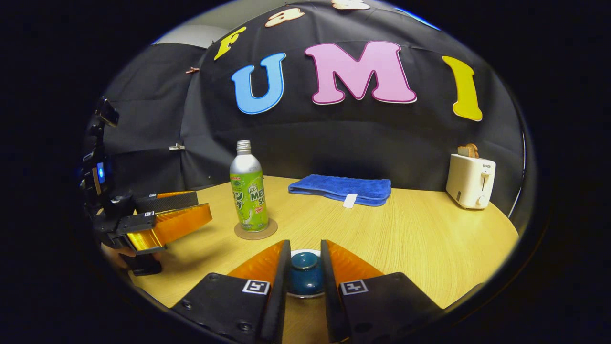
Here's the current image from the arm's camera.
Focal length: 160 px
estimated depth of the point at (402, 187) = 548 millimeters
depth at the point at (326, 263) = 95 millimeters
the point at (260, 220) or the point at (313, 73) nearer camera = the point at (260, 220)
Euclidean the point at (313, 73)–the point at (225, 261) = 747 millimeters
depth to the point at (225, 261) = 203 millimeters
distance from camera to the point at (299, 267) = 109 millimeters
